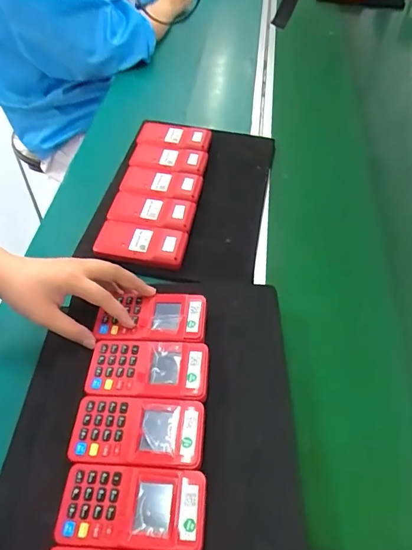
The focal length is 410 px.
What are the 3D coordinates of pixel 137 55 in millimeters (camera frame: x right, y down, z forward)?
(-157, -500, 934)

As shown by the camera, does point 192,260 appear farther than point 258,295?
Yes

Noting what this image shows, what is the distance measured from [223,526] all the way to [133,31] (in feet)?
3.15

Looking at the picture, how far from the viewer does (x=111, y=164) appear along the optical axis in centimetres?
103.5

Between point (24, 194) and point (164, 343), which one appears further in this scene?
point (24, 194)

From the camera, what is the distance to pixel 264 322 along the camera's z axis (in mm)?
496

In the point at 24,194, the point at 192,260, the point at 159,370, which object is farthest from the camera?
the point at 24,194

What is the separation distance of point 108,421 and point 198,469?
0.317 feet

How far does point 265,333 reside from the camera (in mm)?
490

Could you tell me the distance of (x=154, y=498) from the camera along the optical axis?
13.78 inches

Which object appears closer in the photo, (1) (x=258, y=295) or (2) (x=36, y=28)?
(1) (x=258, y=295)

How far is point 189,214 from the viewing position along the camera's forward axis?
0.62 metres

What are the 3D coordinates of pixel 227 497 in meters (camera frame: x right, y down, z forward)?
(0.019, 0.197, 0.364)

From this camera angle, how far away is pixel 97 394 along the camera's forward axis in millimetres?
410

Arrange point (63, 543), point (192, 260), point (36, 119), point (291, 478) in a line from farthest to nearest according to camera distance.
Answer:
point (36, 119) → point (192, 260) → point (291, 478) → point (63, 543)

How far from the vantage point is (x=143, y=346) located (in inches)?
17.24

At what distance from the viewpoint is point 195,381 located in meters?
0.41

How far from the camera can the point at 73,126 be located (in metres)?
1.03

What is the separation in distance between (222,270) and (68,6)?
2.102ft

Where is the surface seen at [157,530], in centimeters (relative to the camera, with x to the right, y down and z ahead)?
(-4.0, 20.9, 33.5)

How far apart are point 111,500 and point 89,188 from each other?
2.781 feet

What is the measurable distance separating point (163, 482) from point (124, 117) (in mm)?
868

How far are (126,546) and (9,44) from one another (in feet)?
2.95
